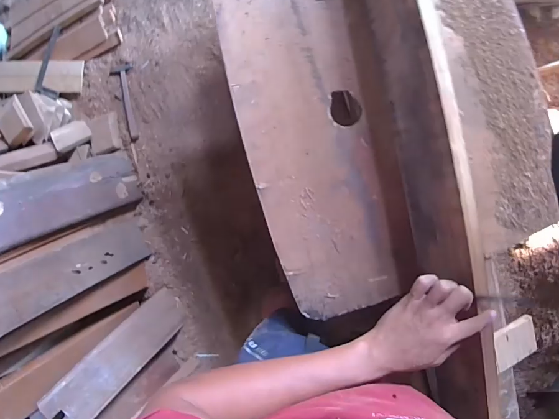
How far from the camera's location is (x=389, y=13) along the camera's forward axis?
0.559 metres

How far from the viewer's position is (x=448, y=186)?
495 mm

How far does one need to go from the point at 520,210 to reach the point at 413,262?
0.256 metres

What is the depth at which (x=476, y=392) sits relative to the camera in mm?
516

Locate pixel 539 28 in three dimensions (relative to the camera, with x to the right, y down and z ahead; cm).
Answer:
(86.3, -62.9, 98.4)

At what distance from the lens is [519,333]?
0.665 metres

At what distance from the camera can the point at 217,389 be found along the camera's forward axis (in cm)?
40.3

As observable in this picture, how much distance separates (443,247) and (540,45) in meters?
0.984

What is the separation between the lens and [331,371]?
44.0 cm

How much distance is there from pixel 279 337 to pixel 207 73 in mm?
993

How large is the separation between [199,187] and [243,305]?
43.7cm

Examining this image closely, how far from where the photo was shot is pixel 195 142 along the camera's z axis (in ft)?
4.397

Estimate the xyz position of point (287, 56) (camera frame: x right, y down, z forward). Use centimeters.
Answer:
(0.6, -26.6, 63.9)

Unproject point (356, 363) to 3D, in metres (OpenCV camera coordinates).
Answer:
(0.087, 0.192, 0.442)

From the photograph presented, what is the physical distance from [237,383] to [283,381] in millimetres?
55

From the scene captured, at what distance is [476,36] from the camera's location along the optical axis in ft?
2.110

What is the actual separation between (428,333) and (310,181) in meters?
0.330

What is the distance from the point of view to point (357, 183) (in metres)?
0.657
